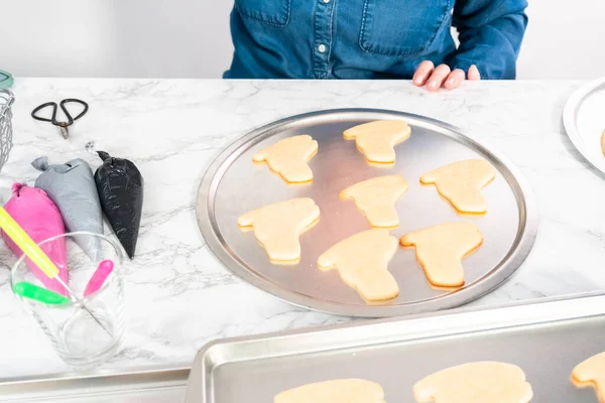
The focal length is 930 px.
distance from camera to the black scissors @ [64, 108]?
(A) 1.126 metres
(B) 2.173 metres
A
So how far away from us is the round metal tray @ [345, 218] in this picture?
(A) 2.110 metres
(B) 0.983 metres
B
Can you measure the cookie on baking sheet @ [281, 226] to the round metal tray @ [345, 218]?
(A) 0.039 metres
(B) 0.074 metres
B
